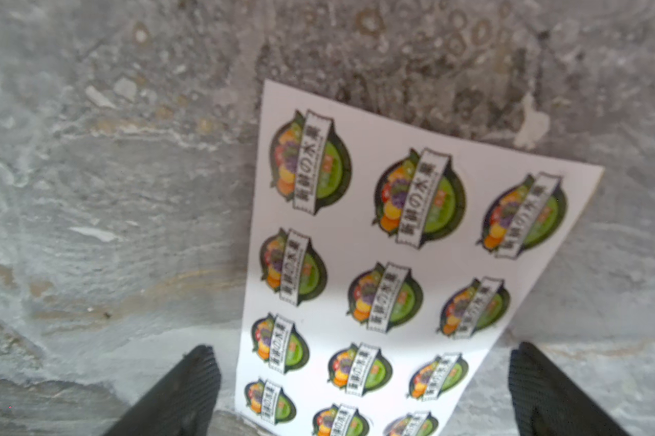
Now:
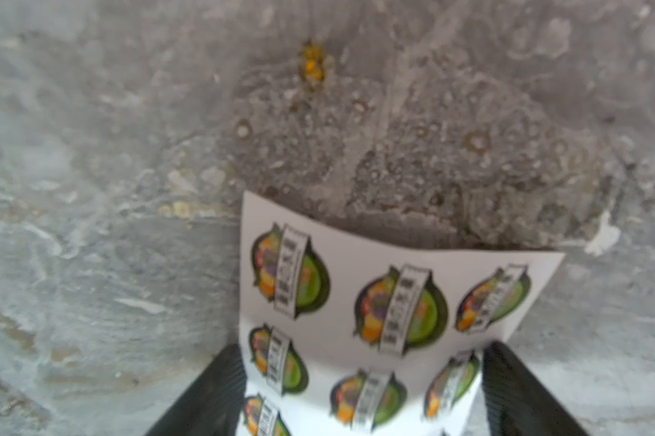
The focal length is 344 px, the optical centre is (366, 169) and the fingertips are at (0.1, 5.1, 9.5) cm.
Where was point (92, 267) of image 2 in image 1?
[43, 195]
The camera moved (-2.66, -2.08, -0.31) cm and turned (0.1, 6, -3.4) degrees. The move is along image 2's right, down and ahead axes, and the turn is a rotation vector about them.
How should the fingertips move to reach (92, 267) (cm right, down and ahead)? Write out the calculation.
Match in image 1: (43, 195)
Lens distortion: small
With the camera's turn undone = (43, 195) rotated by (-0.1, -6, 3.4) degrees = (-34, 176)
Parallax in x = -34 - 92 = -126 px
Pixels from centre = -34 - 366 = -400 px
Depth = (focal length * move right - pixels from centre * move ahead) / parallax = (344 * (-2.66) - (-400) * (-0.31)) / (-126) = (-915.04 - 124) / (-126) = -1039.04 / (-126) = 8.2 cm
Right of the camera ≈ -6.6 cm
Down from the camera ≈ 2.2 cm
From the fingertips = (right, down, depth) - fingertips = (-6.6, 2.2, 8.2) - (0.1, 5.1, 9.5) = (-6.7, -2.9, -1.3) cm
Would closing now pinch that exact spot? no
